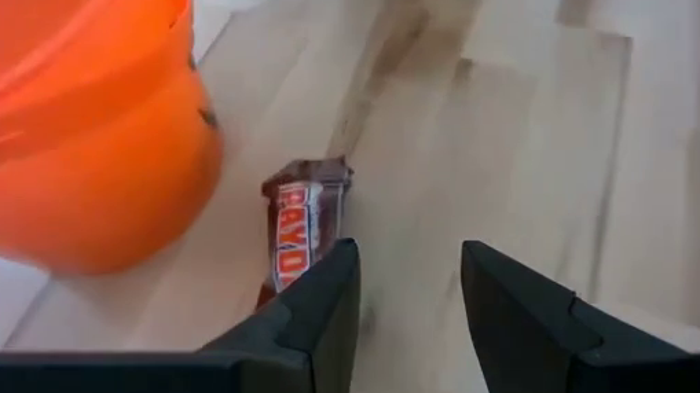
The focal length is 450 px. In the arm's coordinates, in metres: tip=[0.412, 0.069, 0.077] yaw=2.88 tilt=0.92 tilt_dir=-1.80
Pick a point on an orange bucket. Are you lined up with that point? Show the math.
Orange bucket: pixel (51, 109)
Spot straight below the gripper: (407, 337)
Error right in the picture: about -0.088 m
Error up in the picture: about 0.030 m
Picture right, in the arm's axes = (cos(yaw), sin(yaw)) = (cos(2.88), sin(2.88)) = (-0.966, 0.259)
Picture up, in the arm's axes = (-sin(yaw), cos(yaw)) = (-0.259, -0.966)
Move = error right * picture right + error up * picture up = -0.088 * (-0.966, 0.259) + 0.030 * (-0.259, -0.966) = (0.077, -0.052) m
Target = tip + move = (0.412, 0.069) + (0.077, -0.052) = (0.489, 0.017) m
Distance to move = sqrt(0.077^2 + (-0.052)^2) = 0.093 m
Lined up (within 0.02 m)? 0.093 >= 0.02, so no
